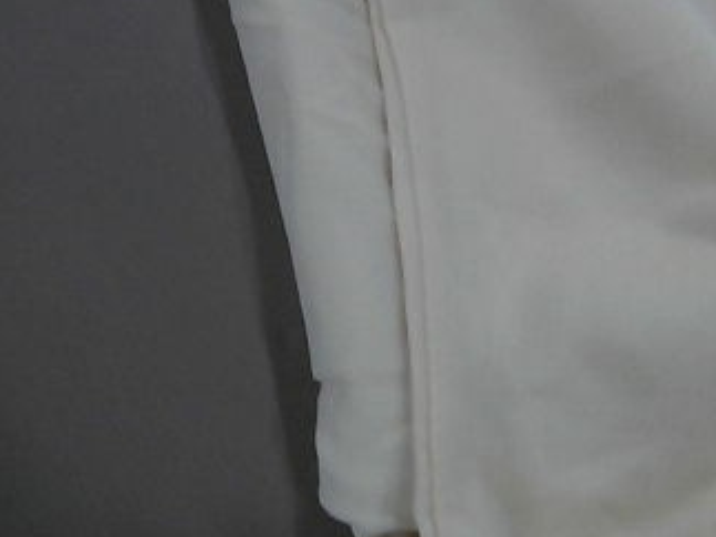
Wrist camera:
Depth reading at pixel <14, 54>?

9.3 inches

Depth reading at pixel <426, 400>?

8.0 inches

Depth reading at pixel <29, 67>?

9.3 inches

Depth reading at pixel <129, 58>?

9.3 inches

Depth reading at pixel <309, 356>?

8.9 inches

